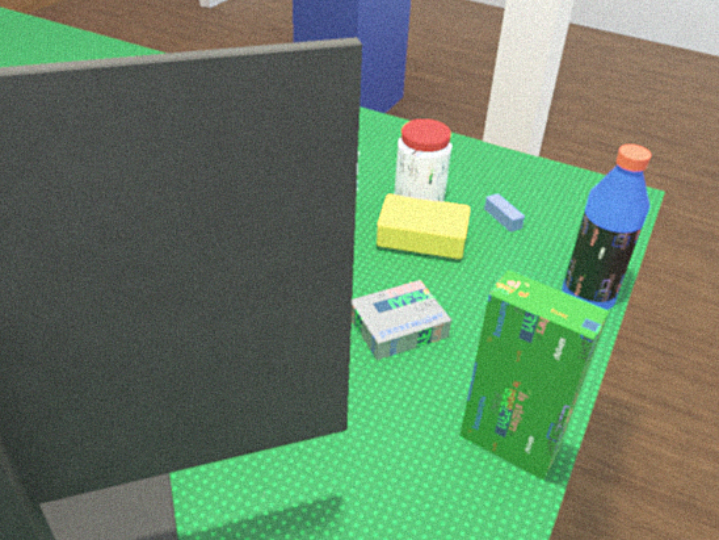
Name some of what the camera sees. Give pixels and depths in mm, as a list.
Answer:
- block (504, 213): 903 mm
- box (529, 371): 557 mm
- jar (423, 160): 872 mm

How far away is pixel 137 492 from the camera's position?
1.921 feet

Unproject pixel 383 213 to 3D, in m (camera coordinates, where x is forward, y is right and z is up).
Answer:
(0.856, 0.030, 0.070)

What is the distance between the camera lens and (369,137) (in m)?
1.082

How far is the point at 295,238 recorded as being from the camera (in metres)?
0.408

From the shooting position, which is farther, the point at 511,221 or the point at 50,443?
the point at 511,221

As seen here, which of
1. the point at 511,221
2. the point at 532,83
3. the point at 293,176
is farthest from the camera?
the point at 532,83

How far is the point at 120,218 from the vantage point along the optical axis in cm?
36.4

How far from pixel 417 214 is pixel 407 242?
0.126 feet

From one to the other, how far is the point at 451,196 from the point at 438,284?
0.624 ft

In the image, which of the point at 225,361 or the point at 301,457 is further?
the point at 301,457

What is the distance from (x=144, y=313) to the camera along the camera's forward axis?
16.09 inches

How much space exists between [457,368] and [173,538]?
317 mm

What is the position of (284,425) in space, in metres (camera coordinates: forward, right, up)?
(0.514, -0.056, -0.114)

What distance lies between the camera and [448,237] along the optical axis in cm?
82.9

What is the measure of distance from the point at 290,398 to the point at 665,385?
1.598 m

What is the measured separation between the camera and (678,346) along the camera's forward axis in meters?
1.943

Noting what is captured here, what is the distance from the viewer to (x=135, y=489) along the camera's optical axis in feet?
1.927
